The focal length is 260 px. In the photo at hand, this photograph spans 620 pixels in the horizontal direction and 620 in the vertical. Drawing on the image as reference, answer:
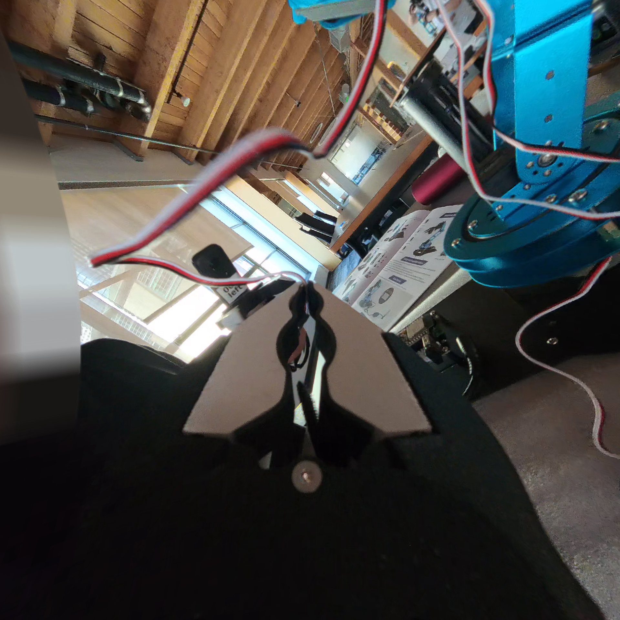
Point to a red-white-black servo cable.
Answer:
[188, 198]

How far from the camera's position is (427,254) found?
0.42 m

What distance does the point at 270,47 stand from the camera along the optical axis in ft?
14.84

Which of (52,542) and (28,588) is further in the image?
(52,542)

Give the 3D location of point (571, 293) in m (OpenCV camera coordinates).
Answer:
(0.172, -0.011, 0.171)

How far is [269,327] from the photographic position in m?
0.10

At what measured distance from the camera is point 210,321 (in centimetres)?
270.8

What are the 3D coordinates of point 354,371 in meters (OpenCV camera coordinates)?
(0.014, 0.019, 0.080)

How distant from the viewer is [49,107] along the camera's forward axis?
2113 millimetres

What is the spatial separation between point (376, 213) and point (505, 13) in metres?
1.03

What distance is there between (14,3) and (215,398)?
3.43 meters

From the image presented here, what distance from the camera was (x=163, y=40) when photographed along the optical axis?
276.6cm

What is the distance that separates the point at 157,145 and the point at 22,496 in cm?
506.0

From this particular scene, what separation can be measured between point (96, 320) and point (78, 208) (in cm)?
117.9

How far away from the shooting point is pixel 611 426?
0.406 feet

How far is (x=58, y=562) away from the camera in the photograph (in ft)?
0.67

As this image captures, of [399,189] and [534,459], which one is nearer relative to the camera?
[534,459]
